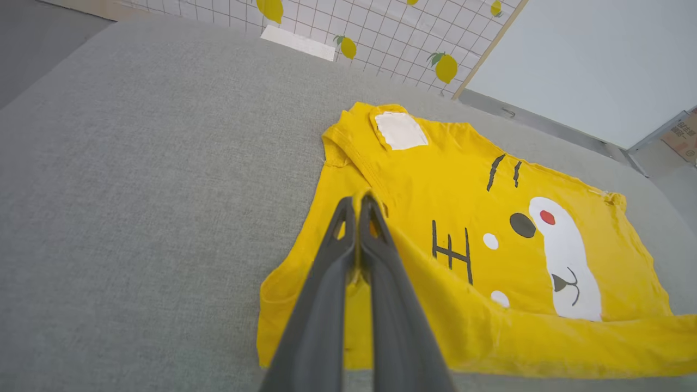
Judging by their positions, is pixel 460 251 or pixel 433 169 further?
pixel 433 169

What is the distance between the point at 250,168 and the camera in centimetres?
23.5

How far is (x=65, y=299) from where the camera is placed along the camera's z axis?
0.501 feet

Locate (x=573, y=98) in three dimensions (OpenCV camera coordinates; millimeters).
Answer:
(976, -376, 1104)

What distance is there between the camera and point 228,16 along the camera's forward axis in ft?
2.54

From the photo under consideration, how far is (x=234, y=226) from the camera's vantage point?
0.670 ft

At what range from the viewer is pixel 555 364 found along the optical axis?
0.21 m

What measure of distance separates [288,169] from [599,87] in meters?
1.42

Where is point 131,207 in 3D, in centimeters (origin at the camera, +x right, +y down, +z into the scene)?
(-15.9, 1.6, 19.1)

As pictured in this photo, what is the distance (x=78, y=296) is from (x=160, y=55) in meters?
0.26

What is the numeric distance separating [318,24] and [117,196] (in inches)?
30.49

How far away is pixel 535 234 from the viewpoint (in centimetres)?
29.2

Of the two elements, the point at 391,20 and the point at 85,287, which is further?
the point at 391,20

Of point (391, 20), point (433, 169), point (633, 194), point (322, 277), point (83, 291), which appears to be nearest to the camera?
point (322, 277)

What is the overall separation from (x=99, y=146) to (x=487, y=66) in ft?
3.84

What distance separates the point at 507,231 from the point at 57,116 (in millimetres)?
444

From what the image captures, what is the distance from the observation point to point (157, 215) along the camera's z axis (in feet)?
0.63

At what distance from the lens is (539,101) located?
44.26 inches

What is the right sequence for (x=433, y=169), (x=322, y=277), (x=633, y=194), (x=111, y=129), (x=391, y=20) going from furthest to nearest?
(x=391, y=20), (x=633, y=194), (x=433, y=169), (x=111, y=129), (x=322, y=277)

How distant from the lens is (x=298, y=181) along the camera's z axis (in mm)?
242

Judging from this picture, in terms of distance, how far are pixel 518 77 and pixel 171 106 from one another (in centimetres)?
120.9

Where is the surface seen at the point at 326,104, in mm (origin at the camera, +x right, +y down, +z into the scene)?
(-25, -98, 316)

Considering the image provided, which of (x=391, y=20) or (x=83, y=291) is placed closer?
(x=83, y=291)
